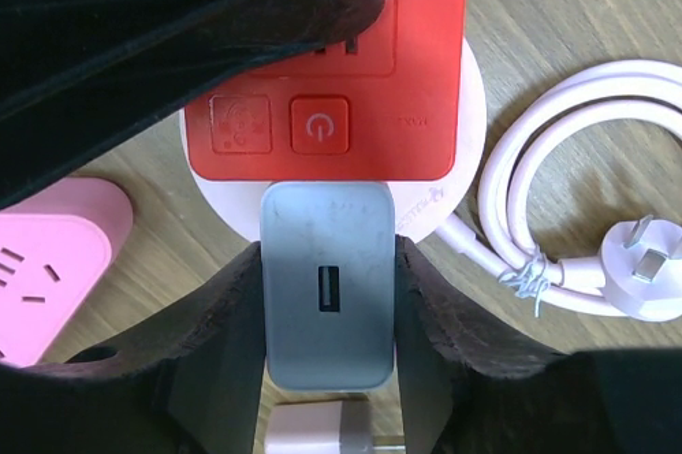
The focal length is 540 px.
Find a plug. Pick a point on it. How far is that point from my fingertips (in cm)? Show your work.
Where the fingertips would meet: pixel (332, 250), depth ~ 14.9 cm
Plug: pixel (653, 259), depth ~ 18.4 cm
Ahead = object depth - fingertip depth = 18.4 - 14.9 = 3.5 cm
Right of the fingertips ~ 10.9 cm
Down from the fingertips ~ 0.8 cm
Distance = sqrt(ahead**2 + right**2 + down**2) = sqrt(3.5**2 + 10.9**2 + 0.8**2) = 11.5 cm
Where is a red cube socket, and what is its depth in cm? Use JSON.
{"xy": [362, 108], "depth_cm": 11.4}
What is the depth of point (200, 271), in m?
0.223
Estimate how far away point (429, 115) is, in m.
0.114
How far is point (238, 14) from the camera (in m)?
0.079
